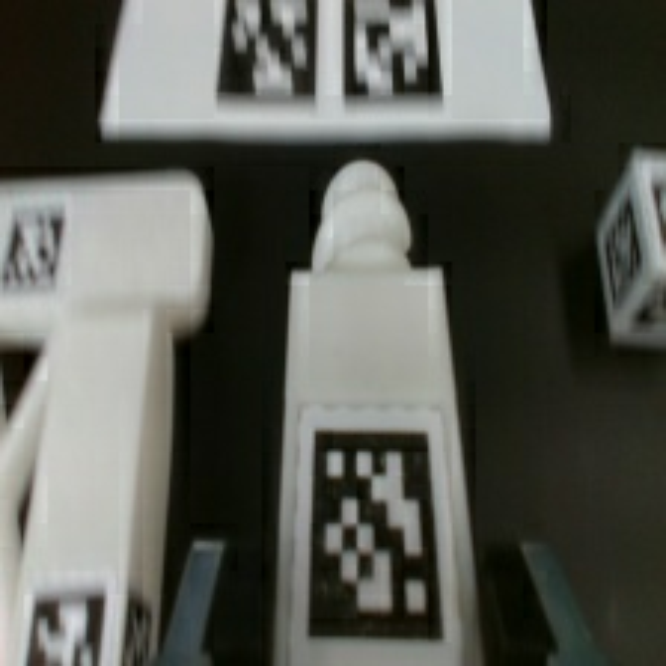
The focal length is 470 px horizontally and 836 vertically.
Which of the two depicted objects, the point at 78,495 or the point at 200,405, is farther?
the point at 200,405

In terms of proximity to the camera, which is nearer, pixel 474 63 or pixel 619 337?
pixel 619 337

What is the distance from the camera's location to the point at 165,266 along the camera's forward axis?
0.172 metres

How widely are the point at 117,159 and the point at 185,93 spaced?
0.036m

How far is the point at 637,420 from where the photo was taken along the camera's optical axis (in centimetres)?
17.9

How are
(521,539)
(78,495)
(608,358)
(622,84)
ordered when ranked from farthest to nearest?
(622,84)
(608,358)
(521,539)
(78,495)

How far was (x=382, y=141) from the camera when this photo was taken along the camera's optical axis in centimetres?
21.7

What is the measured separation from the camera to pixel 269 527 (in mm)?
166

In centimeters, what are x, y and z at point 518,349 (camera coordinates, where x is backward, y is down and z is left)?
(-18.7, 0.5, -7.2)

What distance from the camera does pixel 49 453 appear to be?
0.466 feet

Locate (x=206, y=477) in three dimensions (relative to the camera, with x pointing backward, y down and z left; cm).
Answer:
(-17.1, 3.1, 4.8)

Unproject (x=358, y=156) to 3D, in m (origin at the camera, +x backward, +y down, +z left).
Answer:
(-0.214, -0.044, -0.009)

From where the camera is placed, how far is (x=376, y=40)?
23.6cm

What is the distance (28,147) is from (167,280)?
99 millimetres

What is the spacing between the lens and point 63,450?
14.2 cm

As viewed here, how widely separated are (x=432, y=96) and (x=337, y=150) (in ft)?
0.162

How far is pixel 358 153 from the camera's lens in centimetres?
21.5

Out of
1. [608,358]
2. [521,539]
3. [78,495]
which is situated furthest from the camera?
[608,358]

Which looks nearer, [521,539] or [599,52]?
[521,539]

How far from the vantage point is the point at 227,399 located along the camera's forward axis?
180 mm

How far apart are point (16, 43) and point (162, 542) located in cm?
17.4

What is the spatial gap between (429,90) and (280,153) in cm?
7.4

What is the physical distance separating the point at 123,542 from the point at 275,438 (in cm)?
5.7
